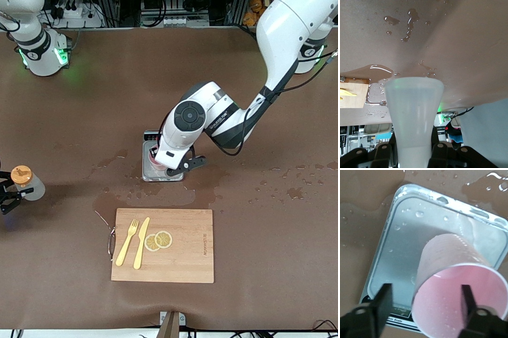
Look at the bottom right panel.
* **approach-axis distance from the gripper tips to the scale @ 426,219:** 5.3 centimeters
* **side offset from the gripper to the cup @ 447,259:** right 1.7 centimeters
